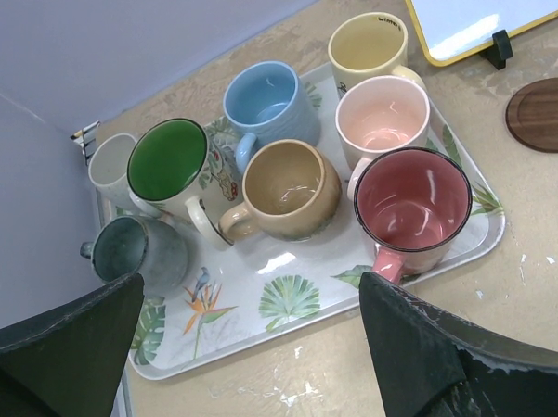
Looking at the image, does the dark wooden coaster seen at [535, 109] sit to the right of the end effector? yes
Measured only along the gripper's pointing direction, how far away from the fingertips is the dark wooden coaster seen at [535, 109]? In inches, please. 10.3
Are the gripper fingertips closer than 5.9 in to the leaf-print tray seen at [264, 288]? no
